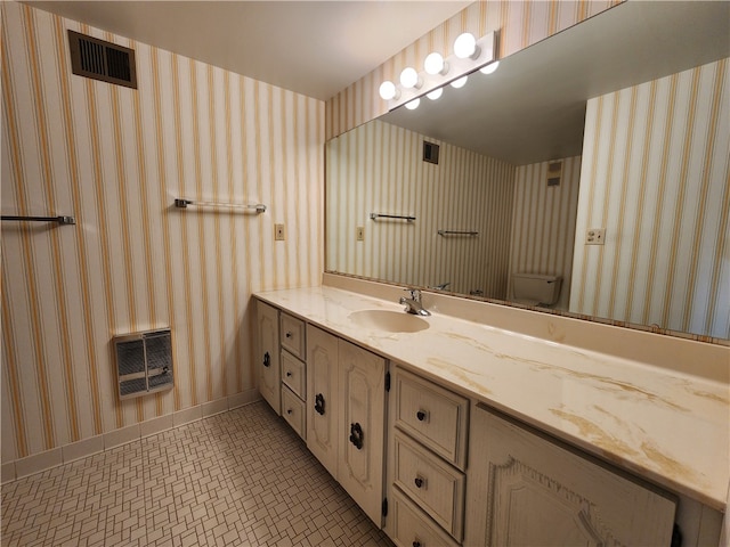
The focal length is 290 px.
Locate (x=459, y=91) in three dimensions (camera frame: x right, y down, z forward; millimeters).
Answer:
(410, -793, 1282)

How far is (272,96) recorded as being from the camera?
1.79 metres

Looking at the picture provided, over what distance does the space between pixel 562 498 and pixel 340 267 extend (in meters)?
1.64

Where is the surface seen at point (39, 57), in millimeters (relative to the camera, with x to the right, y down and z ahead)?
(-1346, -893, 1216)

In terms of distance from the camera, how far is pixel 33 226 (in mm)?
1256

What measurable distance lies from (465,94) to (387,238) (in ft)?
2.63

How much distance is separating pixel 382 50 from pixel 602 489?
1.76m

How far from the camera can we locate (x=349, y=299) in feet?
5.55

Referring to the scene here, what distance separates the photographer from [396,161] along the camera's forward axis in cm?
167

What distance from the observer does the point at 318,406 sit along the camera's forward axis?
4.11 ft

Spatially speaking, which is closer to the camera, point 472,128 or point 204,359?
point 472,128

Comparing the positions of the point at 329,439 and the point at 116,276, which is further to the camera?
the point at 116,276

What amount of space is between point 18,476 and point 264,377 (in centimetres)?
107

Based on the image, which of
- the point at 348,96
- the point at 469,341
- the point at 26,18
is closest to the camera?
the point at 469,341

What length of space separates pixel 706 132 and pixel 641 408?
68 centimetres

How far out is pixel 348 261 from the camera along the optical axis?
197 centimetres

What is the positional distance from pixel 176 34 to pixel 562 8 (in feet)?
5.13

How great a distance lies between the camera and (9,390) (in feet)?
4.13

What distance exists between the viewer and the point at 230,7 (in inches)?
46.2

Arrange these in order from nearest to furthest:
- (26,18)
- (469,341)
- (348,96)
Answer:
(469,341)
(26,18)
(348,96)

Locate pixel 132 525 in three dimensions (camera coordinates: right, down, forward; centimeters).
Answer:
(-86, 94, 109)

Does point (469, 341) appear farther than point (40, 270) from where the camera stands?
No

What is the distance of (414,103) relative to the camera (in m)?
1.46
